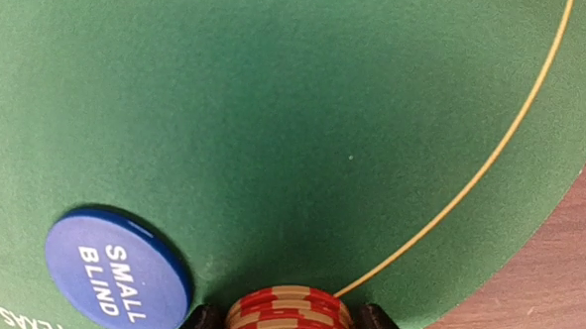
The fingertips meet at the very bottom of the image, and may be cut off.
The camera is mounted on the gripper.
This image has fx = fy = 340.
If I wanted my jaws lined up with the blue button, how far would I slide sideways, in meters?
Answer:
0.049m left
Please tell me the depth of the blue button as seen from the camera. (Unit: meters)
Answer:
0.082m
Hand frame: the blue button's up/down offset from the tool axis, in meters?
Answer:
0.021m up
